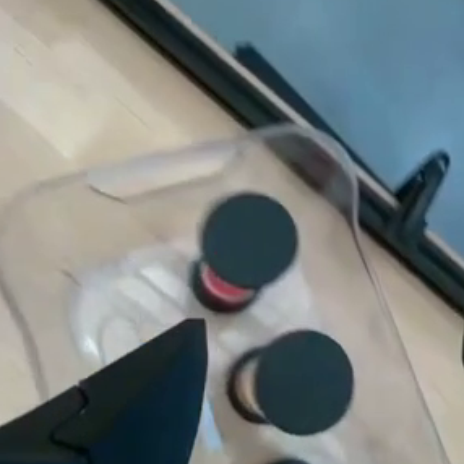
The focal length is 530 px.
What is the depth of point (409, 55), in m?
1.480
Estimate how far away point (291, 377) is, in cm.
23.5
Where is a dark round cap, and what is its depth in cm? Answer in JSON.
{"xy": [250, 237], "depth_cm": 24.5}
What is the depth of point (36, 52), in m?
0.351
